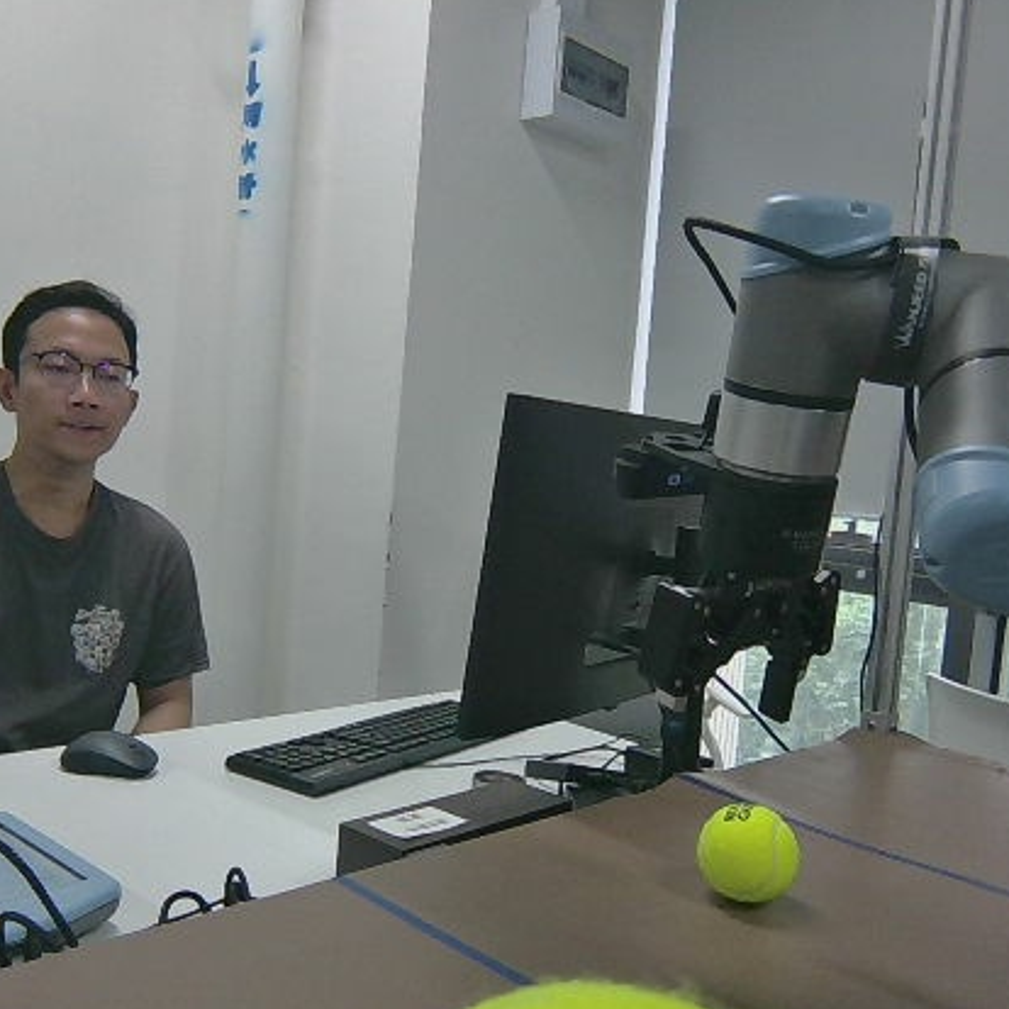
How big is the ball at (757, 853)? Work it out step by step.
Physical size ≈ 7.0 cm
Edges: (698, 853), (800, 853)
Apparent size = 800 - 698 = 102 px
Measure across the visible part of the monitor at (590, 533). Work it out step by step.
Physical size ≈ 30.8 cm
Edges: (563, 717), (609, 411)
Apparent size = sqrt((609 - 563)^2 + (717 - 411)^2) = 309 px
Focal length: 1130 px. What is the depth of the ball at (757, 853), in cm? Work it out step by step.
Depth = focal length * physical size / apparent size = 1130 * 7.0 / 102 = 77.5 cm
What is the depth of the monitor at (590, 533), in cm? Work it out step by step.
Depth = focal length * physical size / apparent size = 1130 * 30.8 / 309 = 112.6 cm
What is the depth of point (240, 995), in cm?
60.5
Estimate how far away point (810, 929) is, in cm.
75.1
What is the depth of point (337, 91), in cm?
238.7
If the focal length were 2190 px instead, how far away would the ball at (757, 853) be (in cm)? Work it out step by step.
Depth = focal length * physical size / apparent size = 2190 * 7.0 / 102 = 150.3 cm
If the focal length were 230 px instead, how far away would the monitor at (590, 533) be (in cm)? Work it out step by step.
Depth = focal length * physical size / apparent size = 230 * 30.8 / 309 = 22.9 cm
